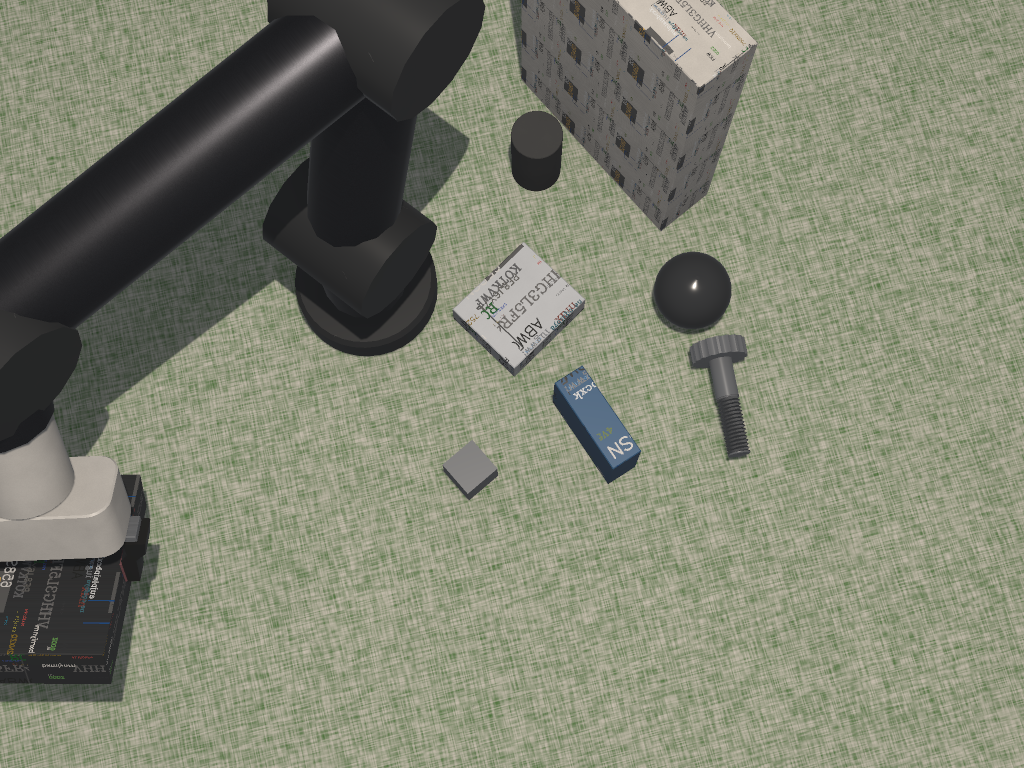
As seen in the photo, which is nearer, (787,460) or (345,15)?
(345,15)

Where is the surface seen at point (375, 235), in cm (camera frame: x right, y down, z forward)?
(-10.2, -11.1, 107.2)

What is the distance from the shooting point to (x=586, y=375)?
3.863 feet

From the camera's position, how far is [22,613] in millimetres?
1031

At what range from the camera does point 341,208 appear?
1035 mm

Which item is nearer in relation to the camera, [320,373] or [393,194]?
[393,194]

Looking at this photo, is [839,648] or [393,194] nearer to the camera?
[393,194]

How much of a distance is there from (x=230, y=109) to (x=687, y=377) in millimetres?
524

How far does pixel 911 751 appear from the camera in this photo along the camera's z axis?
1.167 metres

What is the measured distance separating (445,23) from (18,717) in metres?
0.689

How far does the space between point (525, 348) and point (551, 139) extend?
0.592 feet

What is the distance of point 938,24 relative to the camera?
133.1cm

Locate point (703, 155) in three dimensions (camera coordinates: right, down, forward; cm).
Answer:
(15.6, -18.6, 116.5)

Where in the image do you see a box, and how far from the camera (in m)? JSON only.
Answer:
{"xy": [595, 424], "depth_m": 1.167}

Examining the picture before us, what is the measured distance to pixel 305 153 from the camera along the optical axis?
1.301 meters

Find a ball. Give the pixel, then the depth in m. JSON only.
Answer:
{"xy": [692, 290], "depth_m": 1.199}

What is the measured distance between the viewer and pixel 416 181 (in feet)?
4.245

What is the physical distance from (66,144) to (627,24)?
56.2cm

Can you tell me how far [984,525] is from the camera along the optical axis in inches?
47.76
